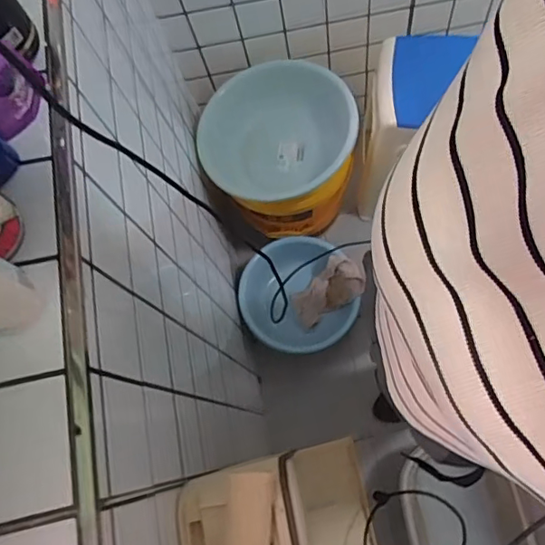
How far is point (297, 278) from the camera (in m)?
1.259
